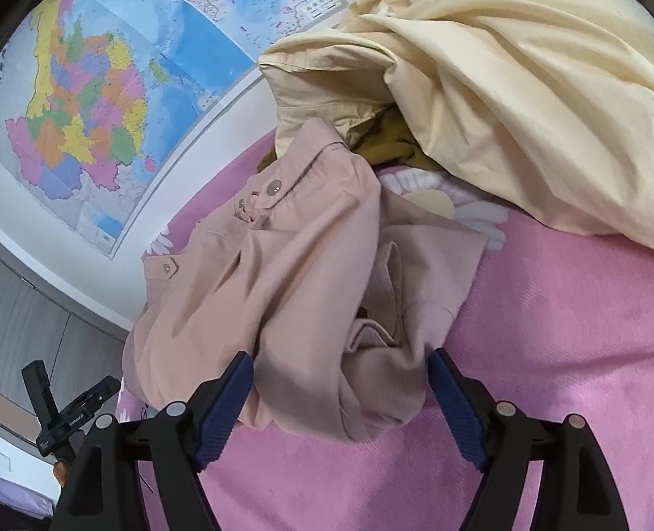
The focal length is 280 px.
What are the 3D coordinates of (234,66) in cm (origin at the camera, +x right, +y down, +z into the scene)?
(-11.8, -25.0, 26.0)

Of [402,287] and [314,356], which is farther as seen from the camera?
[402,287]

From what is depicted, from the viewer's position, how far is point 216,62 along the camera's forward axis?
0.253 m

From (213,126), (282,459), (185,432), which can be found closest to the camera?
(185,432)

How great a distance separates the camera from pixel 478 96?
0.335 ft

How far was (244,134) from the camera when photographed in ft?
1.147

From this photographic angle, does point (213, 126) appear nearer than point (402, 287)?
No

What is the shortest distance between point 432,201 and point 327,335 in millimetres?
134

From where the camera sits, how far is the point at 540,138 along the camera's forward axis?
79 millimetres

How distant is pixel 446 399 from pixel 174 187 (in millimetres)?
523

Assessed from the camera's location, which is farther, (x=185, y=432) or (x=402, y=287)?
(x=402, y=287)

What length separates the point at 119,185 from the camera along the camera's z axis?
0.434 m

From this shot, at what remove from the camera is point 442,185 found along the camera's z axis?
0.190 metres

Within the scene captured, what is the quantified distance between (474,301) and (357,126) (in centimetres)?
17.2

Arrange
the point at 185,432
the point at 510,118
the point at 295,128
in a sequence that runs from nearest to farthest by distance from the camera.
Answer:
the point at 185,432 < the point at 510,118 < the point at 295,128

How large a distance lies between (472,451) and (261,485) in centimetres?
14.7

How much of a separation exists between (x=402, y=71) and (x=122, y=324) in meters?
1.651

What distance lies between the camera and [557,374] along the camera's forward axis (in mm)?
86

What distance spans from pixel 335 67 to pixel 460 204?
12.9 cm

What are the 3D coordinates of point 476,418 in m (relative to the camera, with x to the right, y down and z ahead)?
(0.044, 0.045, 0.063)

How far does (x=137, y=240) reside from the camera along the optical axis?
1.941 ft

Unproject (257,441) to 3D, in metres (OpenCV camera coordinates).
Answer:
(-0.050, 0.122, 0.158)

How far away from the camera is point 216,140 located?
1.178 ft
